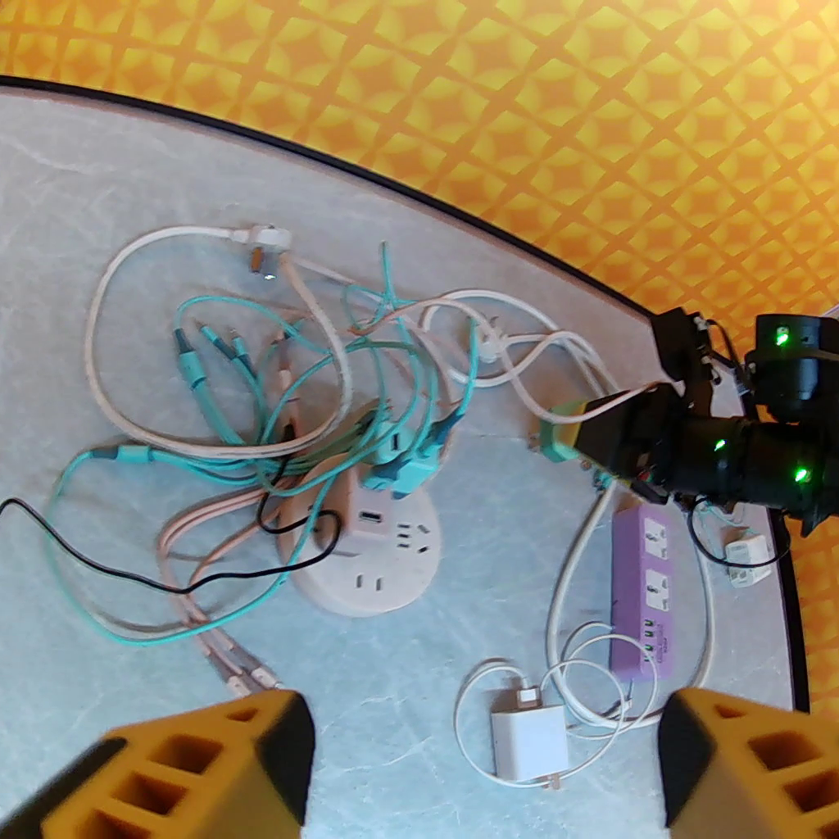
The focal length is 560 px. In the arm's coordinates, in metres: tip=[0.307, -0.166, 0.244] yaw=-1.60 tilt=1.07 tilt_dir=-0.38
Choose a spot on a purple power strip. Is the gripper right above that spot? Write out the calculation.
Purple power strip: pixel (644, 525)
Spot straight below the gripper: (217, 687)
Offset right in the image ~ 0.334 m
Offset up in the image ~ 0.150 m
Image right, in the arm's axes = (cos(yaw), sin(yaw)) = (cos(-1.60), sin(-1.60)) = (-0.029, -1.000)
Image up, in the arm's axes = (-sin(yaw), cos(yaw)) = (1.000, -0.029)
Move = offset right * image right + offset up * image up = 0.334 * (-0.029, -1.000) + 0.150 * (1.000, -0.029) = (0.140, -0.338) m
New position = tip + move = (0.307, -0.166) + (0.140, -0.338) = (0.447, -0.504) m
Length of the move = sqrt(0.140**2 + (-0.338)**2) = 0.366 m
Lined up (within 0.02 m)? 0.366 >= 0.02, so no
